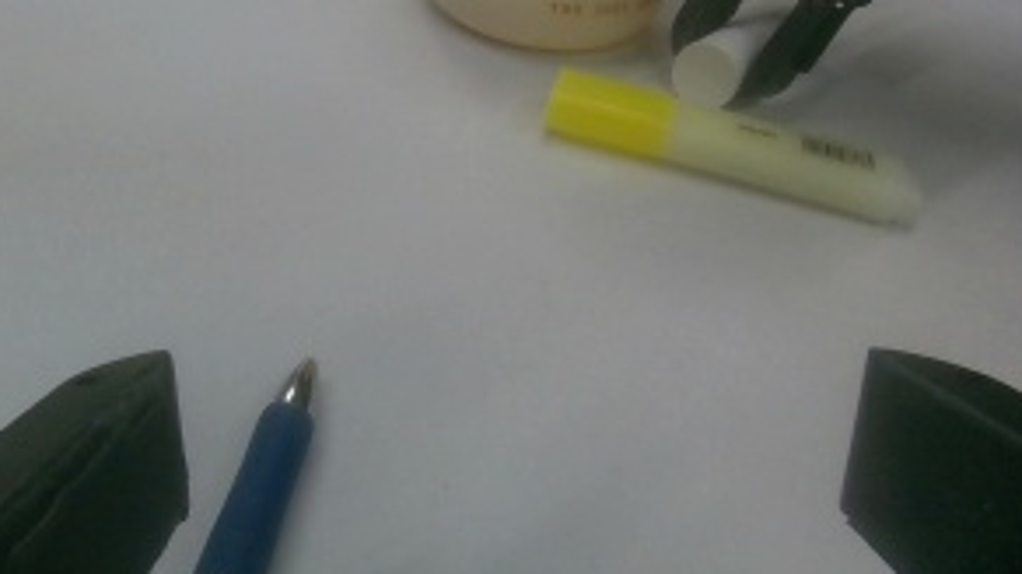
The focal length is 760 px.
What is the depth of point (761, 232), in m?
0.234
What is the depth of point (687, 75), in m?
0.277
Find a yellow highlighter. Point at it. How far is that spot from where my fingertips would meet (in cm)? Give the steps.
Where the fingertips would meet: pixel (506, 386), depth ≈ 11.4 cm
Yellow highlighter: pixel (628, 117), depth ≈ 24.5 cm
Ahead = object depth − fingertip depth = 24.5 − 11.4 = 13.1 cm
Right of the fingertips ≈ 5.1 cm
Down from the fingertips ≈ -7.8 cm
Straight-line distance = √(ahead² + right² + down²) = √(13.1² + 5.1² + (-7.8)²) = 16.1 cm
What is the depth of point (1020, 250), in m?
0.242
